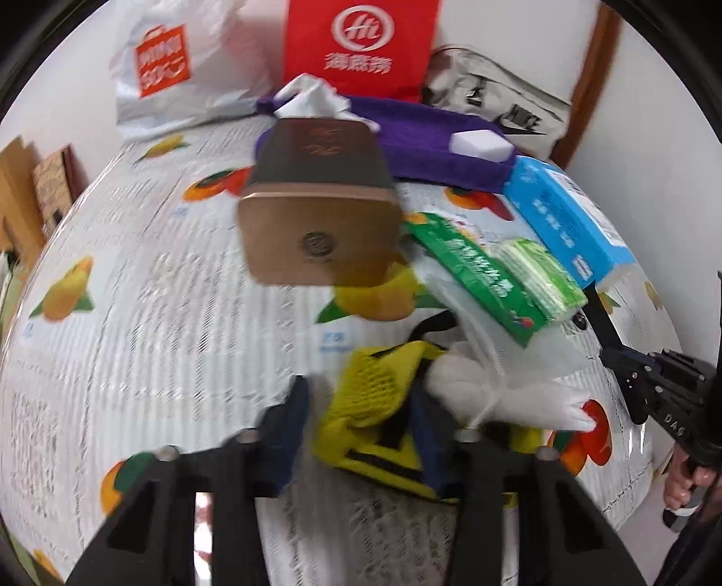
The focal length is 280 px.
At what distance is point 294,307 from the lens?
15.1 centimetres

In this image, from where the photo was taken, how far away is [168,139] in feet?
0.874

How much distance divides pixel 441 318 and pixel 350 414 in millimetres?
84

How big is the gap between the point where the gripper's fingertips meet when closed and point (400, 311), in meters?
0.053

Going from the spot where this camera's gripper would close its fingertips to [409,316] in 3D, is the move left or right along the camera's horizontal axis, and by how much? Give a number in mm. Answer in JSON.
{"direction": "right", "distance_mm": 31}

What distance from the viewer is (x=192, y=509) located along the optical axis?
55mm

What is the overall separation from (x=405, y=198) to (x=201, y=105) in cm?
31.7

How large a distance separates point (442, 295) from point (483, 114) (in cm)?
43.0

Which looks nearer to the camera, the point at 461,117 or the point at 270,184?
the point at 270,184

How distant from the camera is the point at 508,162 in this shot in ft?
0.994

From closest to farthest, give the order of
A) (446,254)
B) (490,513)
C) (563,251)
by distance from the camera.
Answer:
(490,513) < (446,254) < (563,251)

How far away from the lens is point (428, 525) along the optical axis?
9.7 cm

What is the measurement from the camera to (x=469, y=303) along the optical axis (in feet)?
0.532

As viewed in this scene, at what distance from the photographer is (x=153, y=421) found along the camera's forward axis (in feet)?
0.335

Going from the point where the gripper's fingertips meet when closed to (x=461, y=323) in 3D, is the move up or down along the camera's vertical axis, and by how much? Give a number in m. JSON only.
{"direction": "up", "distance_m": 0.029}

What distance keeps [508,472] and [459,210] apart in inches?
9.05

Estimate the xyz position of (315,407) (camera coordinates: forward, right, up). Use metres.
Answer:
(0.122, -0.019, -0.044)

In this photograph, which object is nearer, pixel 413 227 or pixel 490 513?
pixel 490 513

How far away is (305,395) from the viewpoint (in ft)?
0.358

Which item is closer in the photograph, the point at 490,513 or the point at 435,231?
the point at 490,513

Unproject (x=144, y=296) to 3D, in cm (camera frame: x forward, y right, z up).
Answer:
(13.8, -13.4, 1.1)

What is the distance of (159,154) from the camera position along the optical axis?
0.789 feet

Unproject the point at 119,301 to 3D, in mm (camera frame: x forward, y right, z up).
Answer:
(132, -155, 8)

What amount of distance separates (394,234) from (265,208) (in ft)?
0.209

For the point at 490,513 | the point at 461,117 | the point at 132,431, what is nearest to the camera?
the point at 490,513

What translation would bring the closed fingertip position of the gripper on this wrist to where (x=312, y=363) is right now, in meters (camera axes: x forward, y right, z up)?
(0.004, -0.021, 0.010)

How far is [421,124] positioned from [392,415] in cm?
43.3
